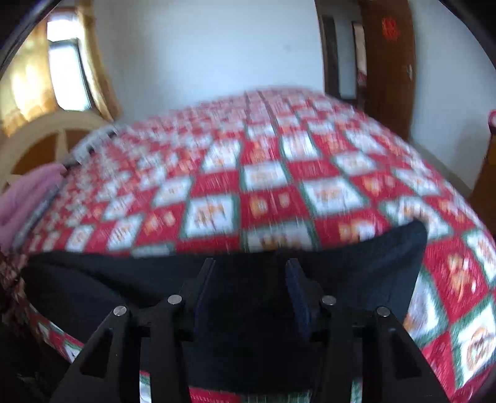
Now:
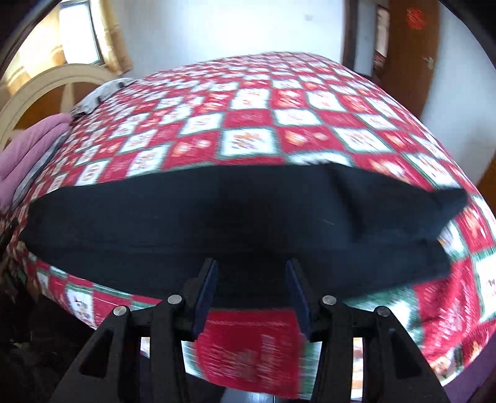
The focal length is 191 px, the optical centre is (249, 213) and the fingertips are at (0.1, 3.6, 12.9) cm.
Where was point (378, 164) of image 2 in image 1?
[347, 227]
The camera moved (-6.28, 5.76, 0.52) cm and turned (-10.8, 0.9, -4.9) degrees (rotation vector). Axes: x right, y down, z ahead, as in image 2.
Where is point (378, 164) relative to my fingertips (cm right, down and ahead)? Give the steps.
Match in image 1: (347, 227)
Lens distortion: too large to triangulate
Depth by eye ≈ 21.3 cm
Right of the camera ≈ 17.9 cm
Down from the camera ≈ -6.7 cm
Offset = (right, down, depth) - fingertips = (17.9, -6.7, 21.3) - (0.1, 3.6, 12.9) = (17.8, -10.3, 8.4) cm
Between the fingers? no
